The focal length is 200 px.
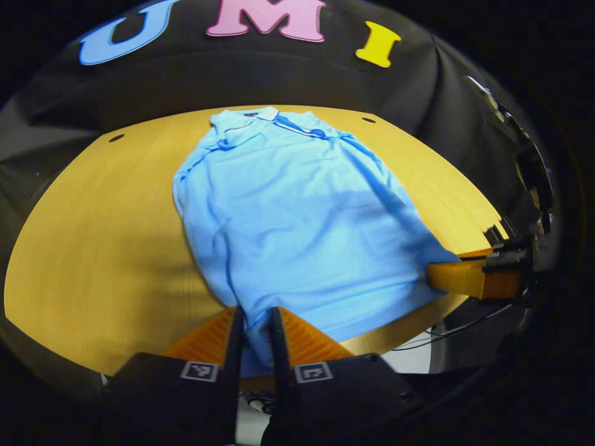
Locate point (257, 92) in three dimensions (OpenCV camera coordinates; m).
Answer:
(-0.105, -0.491, 0.514)

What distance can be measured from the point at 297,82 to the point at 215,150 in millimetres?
476

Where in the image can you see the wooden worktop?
(99,248)

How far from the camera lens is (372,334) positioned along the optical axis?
0.14m

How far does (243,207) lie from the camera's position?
0.21m

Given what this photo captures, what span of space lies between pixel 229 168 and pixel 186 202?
0.09 metres

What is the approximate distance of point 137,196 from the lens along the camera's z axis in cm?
20.1

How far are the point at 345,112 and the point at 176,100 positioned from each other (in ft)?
1.94

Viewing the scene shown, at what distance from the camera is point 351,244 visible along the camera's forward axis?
0.20 m

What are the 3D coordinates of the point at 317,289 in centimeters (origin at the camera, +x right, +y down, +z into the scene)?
(1.8, 6.2, 15.5)

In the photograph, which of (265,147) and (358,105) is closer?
(265,147)

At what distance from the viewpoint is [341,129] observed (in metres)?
0.45

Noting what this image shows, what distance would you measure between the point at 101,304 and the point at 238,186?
222mm

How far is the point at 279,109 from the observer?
0.54 meters

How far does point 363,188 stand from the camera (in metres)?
0.27

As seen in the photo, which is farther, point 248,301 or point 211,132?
point 211,132

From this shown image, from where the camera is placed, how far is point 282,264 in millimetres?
168

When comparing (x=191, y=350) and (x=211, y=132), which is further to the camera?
(x=211, y=132)
